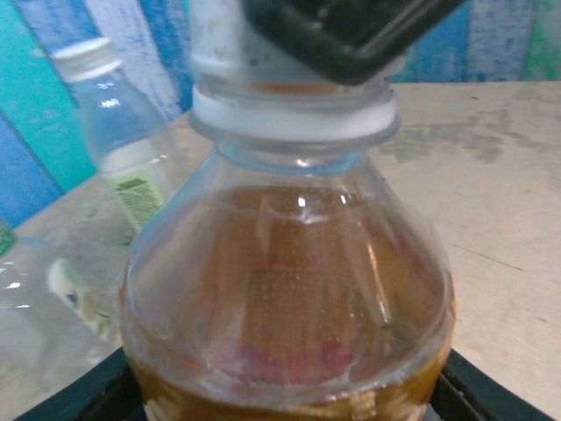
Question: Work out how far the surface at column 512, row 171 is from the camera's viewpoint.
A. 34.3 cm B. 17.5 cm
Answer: A

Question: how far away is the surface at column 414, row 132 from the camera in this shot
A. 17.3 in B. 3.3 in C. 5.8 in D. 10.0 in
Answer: A

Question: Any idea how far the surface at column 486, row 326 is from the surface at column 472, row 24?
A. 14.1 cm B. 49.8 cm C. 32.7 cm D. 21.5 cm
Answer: B

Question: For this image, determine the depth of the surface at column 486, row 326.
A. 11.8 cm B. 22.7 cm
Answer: B

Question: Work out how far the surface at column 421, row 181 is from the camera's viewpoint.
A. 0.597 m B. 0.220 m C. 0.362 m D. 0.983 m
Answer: C

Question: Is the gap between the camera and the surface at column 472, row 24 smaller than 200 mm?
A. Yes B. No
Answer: B

